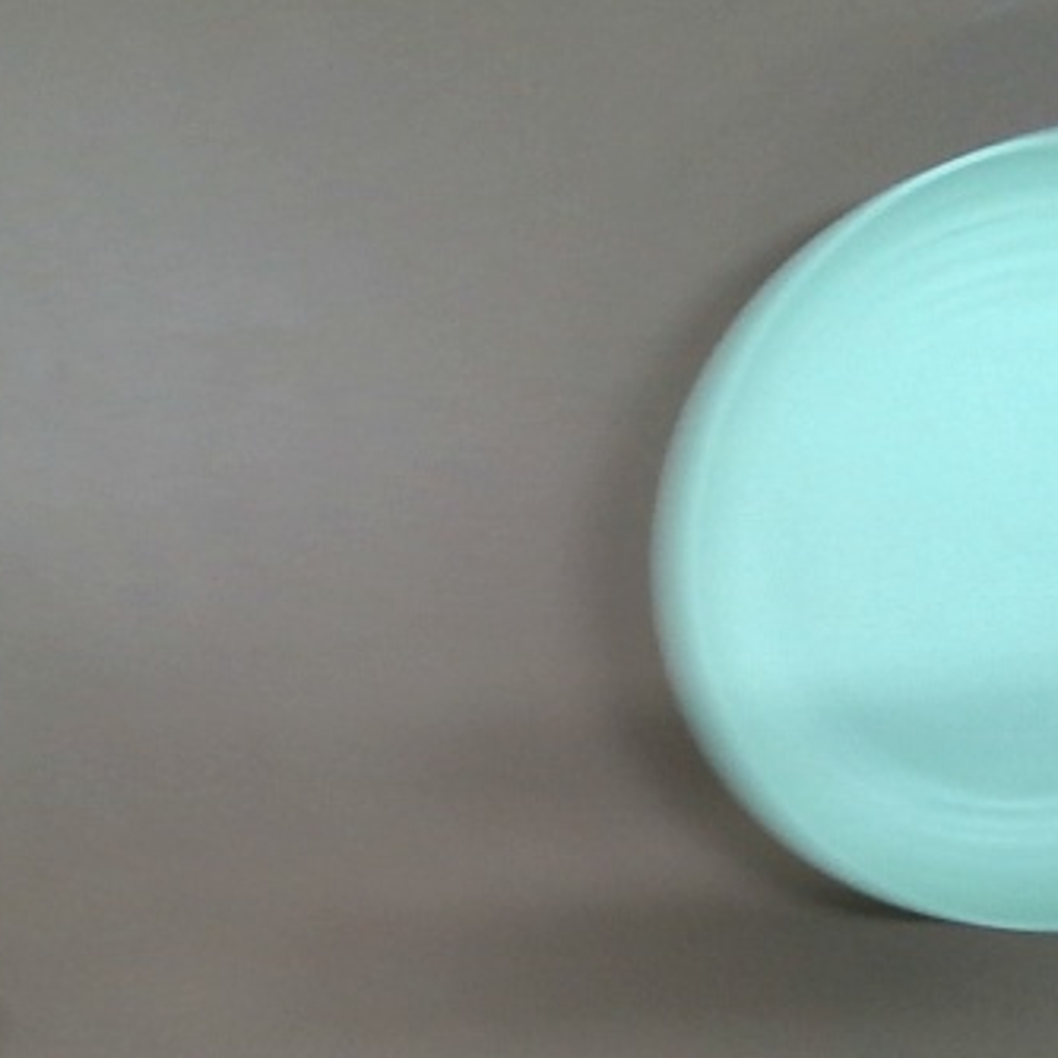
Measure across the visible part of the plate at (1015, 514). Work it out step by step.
Actual size ≈ 22.6 cm
Edge pixels: (1012, 140), (1012, 926)
Apparent size = 926 - 140 = 786 px
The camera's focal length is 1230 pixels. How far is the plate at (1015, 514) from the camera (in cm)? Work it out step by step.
Distance = focal length × actual size / apparent size = 1230 × 22.6 / 786 = 35.4 cm
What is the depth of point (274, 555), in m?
0.40
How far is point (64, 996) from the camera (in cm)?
43.3
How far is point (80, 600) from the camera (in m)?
0.41
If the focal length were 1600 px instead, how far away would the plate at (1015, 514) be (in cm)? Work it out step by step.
Distance = focal length × actual size / apparent size = 1600 × 22.6 / 786 = 46.0 cm
